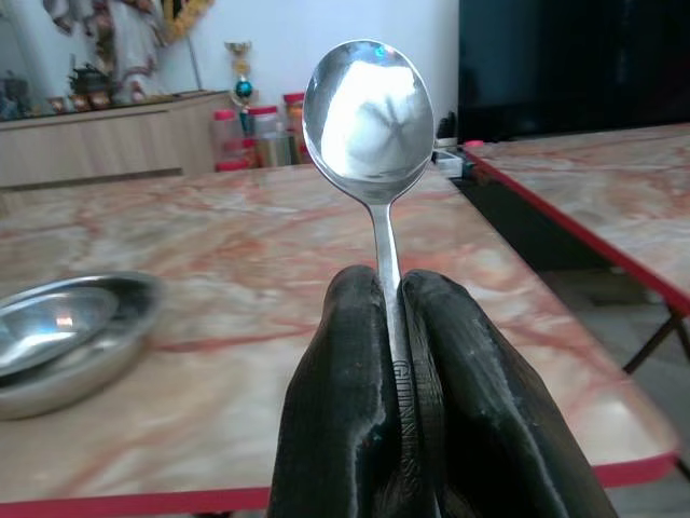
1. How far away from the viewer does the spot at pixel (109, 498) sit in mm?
235 millimetres.
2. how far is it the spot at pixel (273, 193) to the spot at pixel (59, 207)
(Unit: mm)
459 millimetres.
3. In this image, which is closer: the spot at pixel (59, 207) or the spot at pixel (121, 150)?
The spot at pixel (59, 207).
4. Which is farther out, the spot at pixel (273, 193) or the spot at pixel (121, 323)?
The spot at pixel (273, 193).
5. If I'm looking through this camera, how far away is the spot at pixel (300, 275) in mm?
466 millimetres.
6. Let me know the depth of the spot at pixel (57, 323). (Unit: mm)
364 millimetres.
